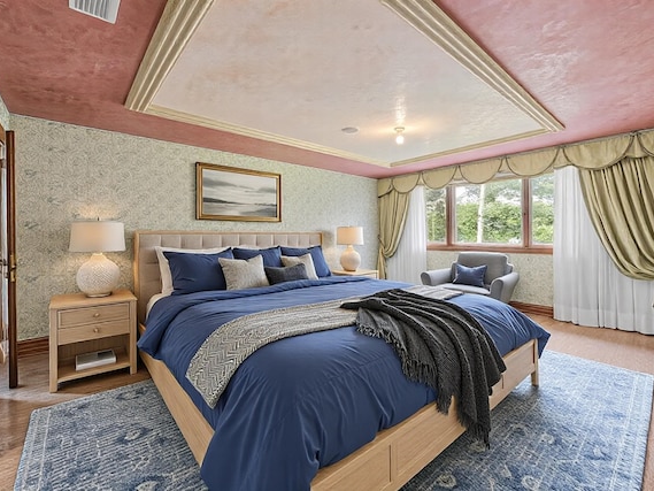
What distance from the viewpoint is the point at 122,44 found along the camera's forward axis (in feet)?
6.31

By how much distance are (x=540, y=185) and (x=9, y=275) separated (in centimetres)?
583

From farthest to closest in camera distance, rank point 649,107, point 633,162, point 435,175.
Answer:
point 435,175 → point 633,162 → point 649,107

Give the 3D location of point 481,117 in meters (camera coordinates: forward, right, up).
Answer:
(3.28, 1.48, 1.23)

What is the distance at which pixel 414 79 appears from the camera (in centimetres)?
246

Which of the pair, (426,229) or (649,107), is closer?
(649,107)

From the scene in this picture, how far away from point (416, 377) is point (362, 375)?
0.31 meters

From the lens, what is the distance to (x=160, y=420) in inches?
83.2

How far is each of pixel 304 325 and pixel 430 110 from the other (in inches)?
92.3

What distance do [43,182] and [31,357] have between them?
1599mm

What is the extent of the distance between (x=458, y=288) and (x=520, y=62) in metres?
2.83

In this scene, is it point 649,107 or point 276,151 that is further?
point 276,151

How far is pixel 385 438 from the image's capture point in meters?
1.40

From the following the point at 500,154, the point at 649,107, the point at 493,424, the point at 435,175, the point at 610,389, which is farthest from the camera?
the point at 435,175

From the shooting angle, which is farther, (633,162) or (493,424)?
(633,162)

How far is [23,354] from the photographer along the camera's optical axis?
10.0 feet

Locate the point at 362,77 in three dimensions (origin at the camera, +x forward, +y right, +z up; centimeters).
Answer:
(241, 25, 119)

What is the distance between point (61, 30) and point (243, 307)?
1.83 m

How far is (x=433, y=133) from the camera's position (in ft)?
12.4

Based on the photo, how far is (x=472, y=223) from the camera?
5.41 metres

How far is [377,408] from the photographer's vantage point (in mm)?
1394

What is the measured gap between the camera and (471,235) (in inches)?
214

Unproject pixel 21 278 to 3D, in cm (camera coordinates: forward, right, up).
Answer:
(300, -273, -30)
